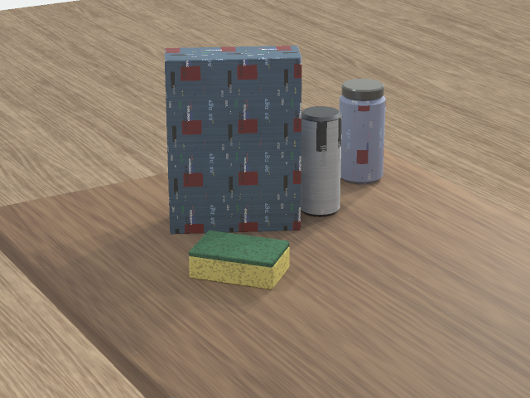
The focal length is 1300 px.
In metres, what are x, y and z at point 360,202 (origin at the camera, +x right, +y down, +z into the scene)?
(0.126, 0.005, 1.707)

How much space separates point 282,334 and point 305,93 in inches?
141.14

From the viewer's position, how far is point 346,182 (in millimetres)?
1777

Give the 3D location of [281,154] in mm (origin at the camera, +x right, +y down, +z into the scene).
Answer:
(20, -54, 1582)

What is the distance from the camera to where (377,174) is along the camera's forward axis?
5.791 ft

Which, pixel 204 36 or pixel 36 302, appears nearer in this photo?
pixel 36 302

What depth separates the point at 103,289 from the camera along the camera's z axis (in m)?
1.47

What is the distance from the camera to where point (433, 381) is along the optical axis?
50.15 inches

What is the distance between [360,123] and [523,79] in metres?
3.48

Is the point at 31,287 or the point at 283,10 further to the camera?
the point at 283,10

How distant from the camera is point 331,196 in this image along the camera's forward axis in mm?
1652

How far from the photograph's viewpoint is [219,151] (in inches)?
62.01

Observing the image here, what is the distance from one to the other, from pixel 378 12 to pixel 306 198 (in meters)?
4.53

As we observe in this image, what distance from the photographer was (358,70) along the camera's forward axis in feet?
17.04

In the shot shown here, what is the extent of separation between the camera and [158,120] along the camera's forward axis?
4.61m

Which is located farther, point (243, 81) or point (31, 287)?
point (31, 287)

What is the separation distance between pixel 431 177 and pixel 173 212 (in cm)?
39.4
